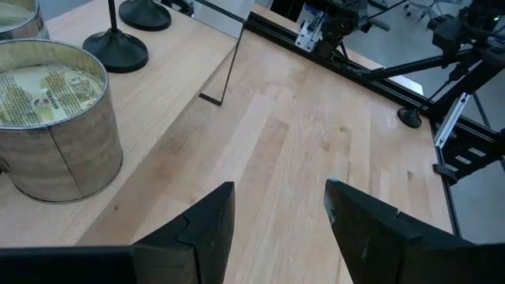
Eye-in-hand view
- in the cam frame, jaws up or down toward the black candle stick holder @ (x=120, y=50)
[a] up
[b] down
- [a]
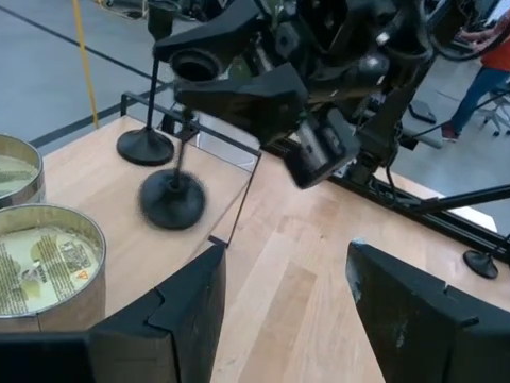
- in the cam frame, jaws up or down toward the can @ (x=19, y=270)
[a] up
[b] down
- [b]
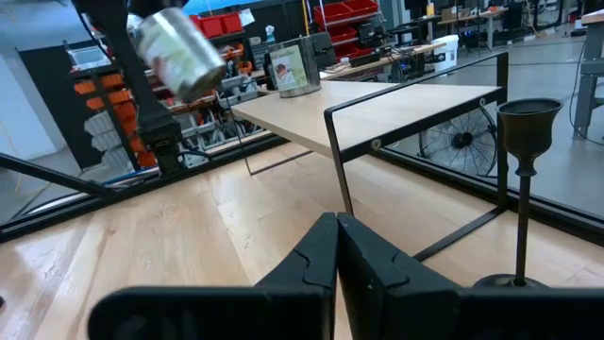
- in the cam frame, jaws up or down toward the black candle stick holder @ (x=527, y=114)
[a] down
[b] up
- [b]
